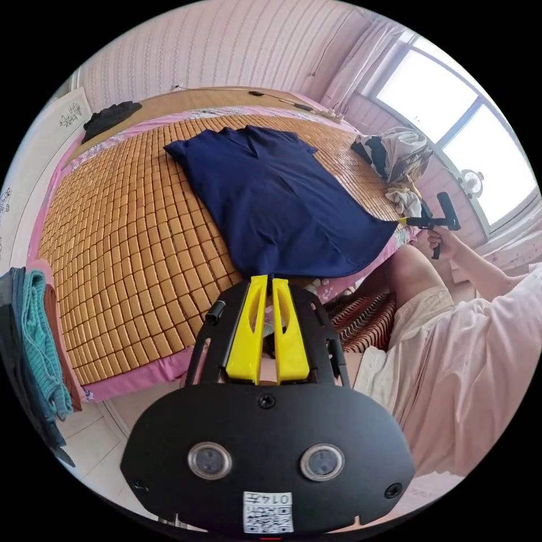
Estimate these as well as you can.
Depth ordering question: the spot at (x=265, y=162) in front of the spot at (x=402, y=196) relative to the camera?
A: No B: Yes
B

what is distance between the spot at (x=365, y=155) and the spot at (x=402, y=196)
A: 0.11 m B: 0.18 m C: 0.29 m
C

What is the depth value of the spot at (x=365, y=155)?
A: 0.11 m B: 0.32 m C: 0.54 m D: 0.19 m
C

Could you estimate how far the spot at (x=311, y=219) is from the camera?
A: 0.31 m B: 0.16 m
A

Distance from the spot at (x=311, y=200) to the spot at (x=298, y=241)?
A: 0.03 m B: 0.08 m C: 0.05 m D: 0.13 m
D

